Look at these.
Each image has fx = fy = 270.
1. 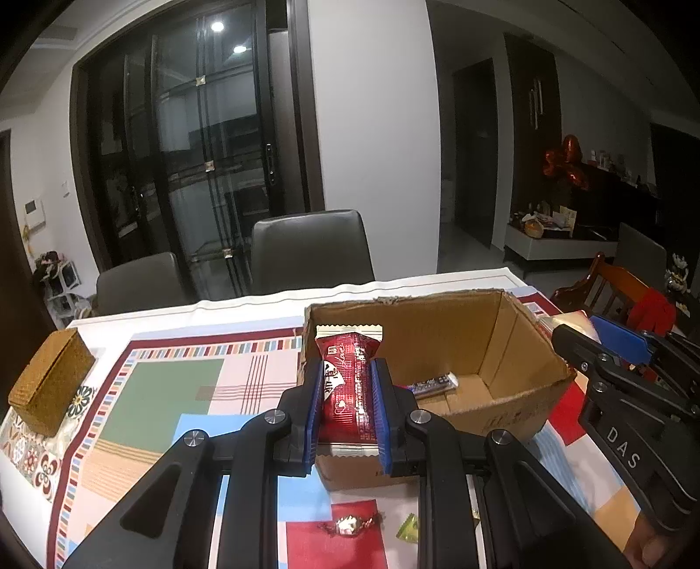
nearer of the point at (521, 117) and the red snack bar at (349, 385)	red snack bar at (349, 385)
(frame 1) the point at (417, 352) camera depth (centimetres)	31.8
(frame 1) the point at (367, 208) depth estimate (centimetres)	126.0
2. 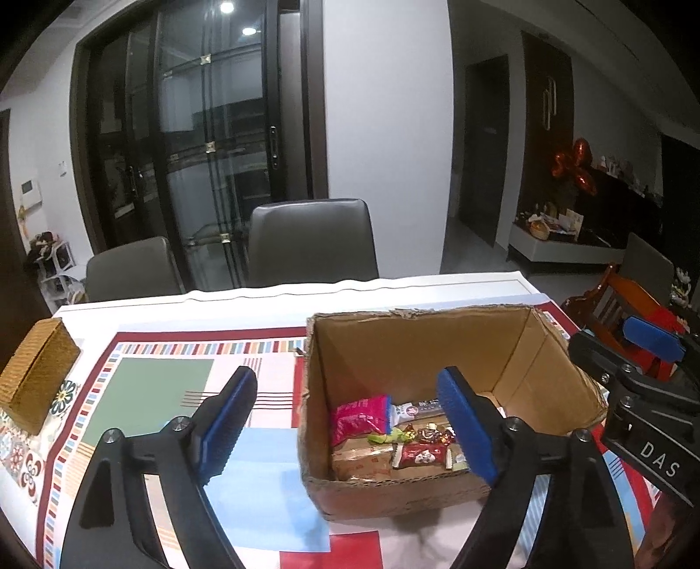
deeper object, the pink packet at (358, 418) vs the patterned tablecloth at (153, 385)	patterned tablecloth
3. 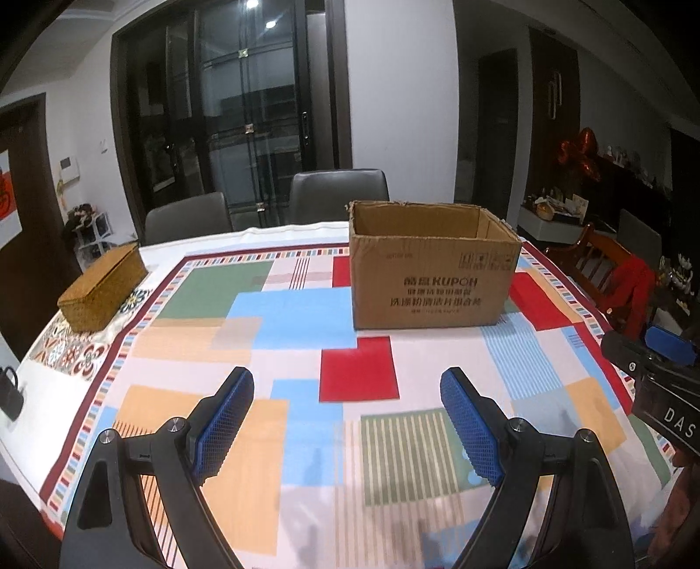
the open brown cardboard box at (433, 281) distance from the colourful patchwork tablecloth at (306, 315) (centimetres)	20.7
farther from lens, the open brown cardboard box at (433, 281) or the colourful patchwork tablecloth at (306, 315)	colourful patchwork tablecloth
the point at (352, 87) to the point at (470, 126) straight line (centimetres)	264.8
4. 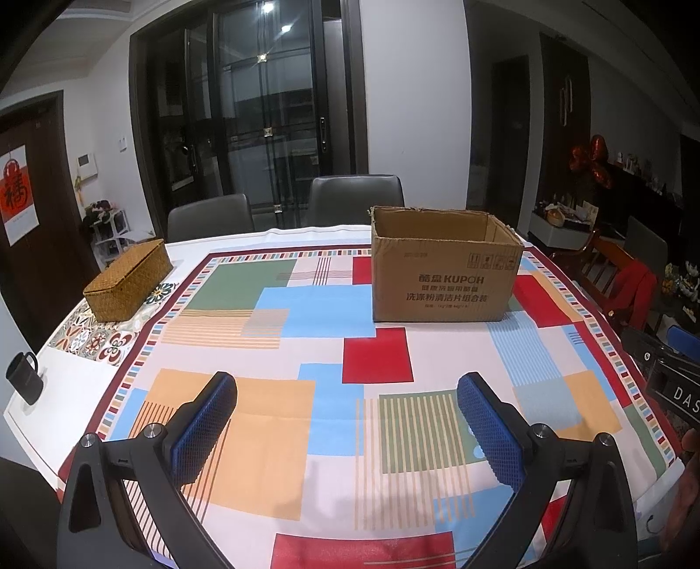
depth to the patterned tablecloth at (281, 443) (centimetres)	27.6
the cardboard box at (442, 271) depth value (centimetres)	37.0
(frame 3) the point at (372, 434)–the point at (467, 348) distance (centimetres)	18.8
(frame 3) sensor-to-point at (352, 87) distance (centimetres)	106.3
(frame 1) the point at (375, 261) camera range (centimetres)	141.1
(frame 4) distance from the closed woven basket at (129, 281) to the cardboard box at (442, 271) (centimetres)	65.9
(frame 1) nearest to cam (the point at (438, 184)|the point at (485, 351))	point at (485, 351)
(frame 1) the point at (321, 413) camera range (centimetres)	9.5
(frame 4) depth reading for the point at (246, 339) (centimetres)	42.1
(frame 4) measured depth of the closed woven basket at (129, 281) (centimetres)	48.1
